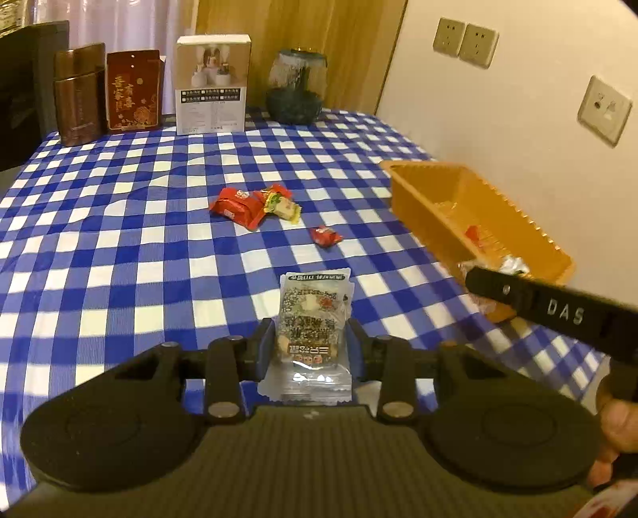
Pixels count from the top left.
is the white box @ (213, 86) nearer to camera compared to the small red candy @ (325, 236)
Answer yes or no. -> no
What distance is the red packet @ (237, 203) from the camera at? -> approximately 33.2 centimetres
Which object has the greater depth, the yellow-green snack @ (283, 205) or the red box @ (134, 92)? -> the red box
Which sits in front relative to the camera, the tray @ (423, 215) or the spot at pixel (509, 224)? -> the tray @ (423, 215)
